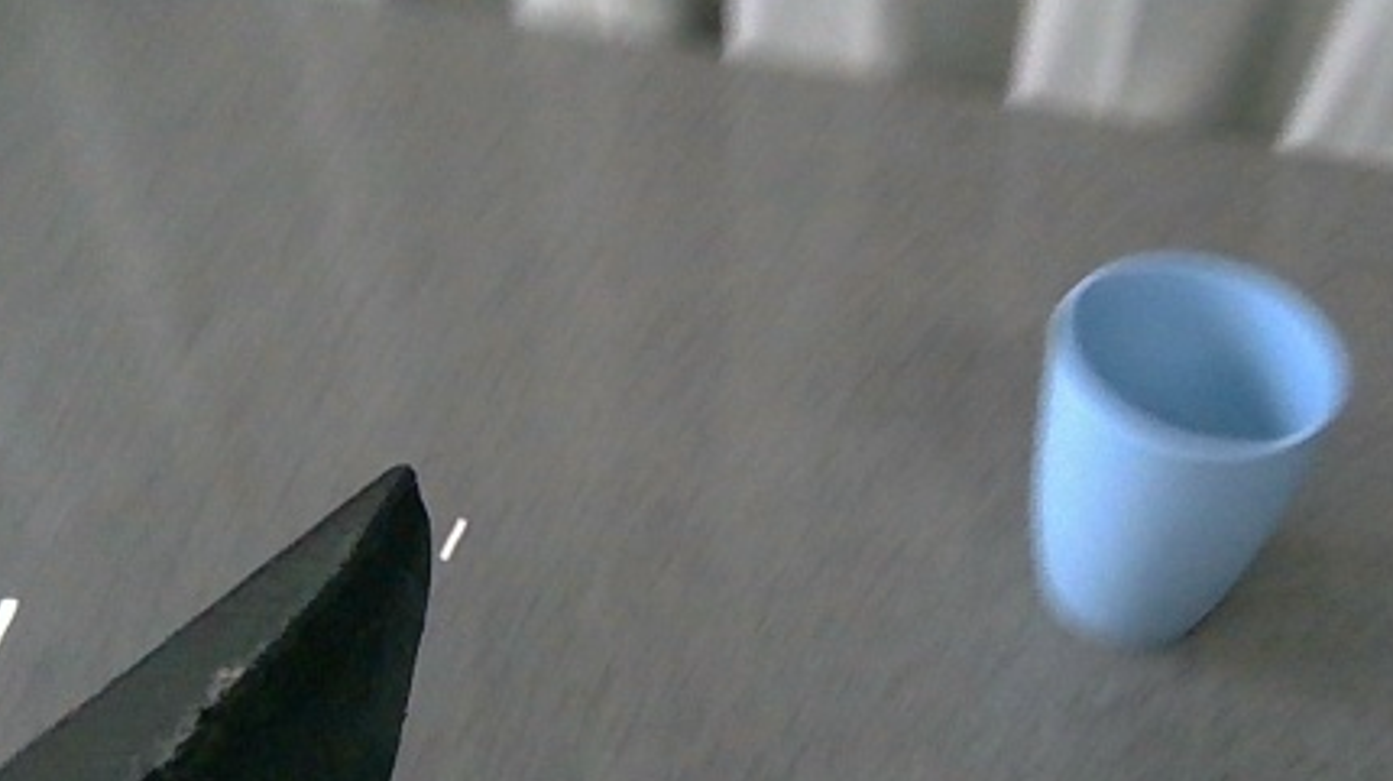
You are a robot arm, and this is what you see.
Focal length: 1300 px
Along its longest axis, the blue cup measures 123 mm.
Side to side, the width of the blue cup is about 71 mm.
The distance between the lens and the blue cup is 405 mm.
